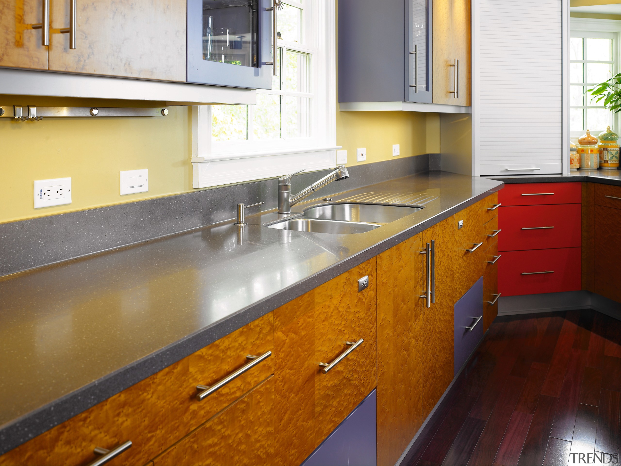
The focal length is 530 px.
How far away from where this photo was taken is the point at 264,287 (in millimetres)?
1143

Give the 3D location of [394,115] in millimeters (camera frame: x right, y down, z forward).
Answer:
(563, -784, 3541)

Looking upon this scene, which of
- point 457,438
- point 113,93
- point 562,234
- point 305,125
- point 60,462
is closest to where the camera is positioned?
point 60,462

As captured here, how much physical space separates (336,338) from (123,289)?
1.83ft

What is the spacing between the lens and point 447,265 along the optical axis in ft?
7.54

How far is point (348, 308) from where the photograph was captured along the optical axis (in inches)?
57.4

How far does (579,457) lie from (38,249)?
199 centimetres

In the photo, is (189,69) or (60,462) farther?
(189,69)

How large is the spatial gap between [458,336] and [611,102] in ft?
9.37

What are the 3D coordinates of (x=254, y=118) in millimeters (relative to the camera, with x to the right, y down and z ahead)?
(-251, -512, 2367)

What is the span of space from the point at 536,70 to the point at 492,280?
161 centimetres

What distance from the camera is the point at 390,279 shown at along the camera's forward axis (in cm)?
173

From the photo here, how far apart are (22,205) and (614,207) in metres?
3.35

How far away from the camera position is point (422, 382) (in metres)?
2.08

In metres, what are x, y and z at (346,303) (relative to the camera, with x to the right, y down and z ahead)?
(0.10, 0.19, 1.45)

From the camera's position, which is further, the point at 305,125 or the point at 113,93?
the point at 305,125

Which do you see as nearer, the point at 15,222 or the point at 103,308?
the point at 103,308

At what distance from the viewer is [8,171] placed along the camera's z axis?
1.29 meters

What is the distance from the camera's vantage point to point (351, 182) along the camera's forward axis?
298 centimetres

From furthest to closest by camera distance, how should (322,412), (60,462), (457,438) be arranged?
(457,438) → (322,412) → (60,462)

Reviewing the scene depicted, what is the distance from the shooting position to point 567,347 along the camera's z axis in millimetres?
3062

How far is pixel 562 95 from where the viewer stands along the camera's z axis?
12.3ft

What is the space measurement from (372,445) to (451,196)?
141 cm
